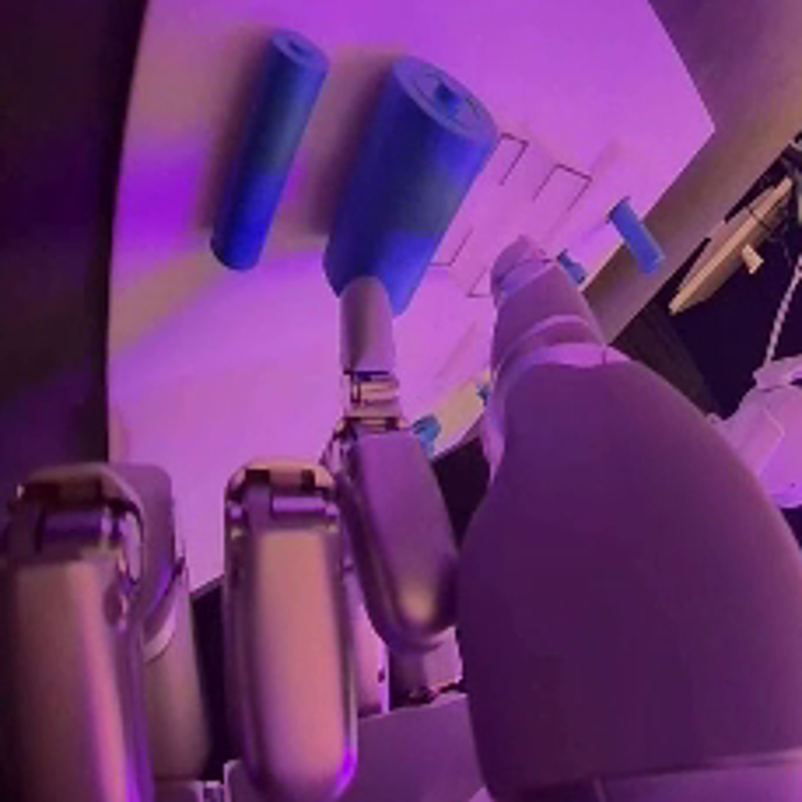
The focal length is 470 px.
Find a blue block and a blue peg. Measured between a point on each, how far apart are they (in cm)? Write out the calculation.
Blue block: pixel (408, 176), depth ≈ 11.1 cm
Blue peg: pixel (271, 145), depth ≈ 9.2 cm
Difference in the image plane ≈ 2.8 cm
Depth difference = 11.1 - 9.2 = 1.9 cm
Distance = √(difference in the image plane² + depth difference²) = √(2.8² + 1.9²) = 3.4 cm
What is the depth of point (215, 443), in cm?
19.4
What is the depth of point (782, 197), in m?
1.482
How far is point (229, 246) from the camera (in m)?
0.106
